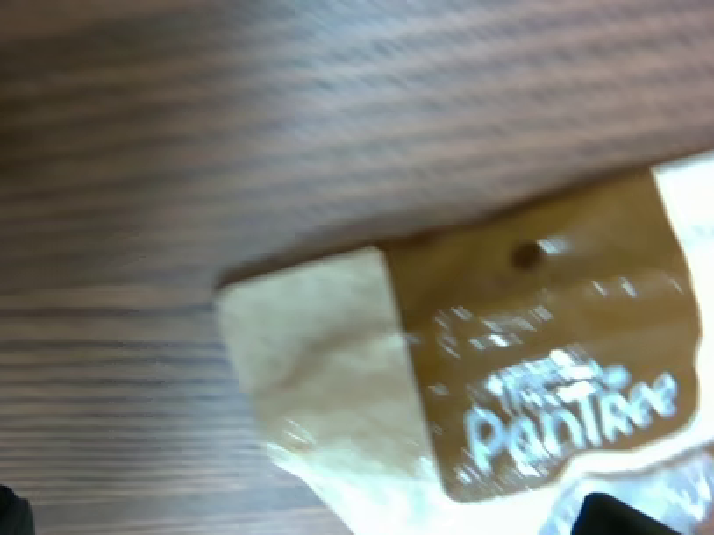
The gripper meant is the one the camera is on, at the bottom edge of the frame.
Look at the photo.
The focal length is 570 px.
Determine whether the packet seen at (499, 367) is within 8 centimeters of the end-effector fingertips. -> yes
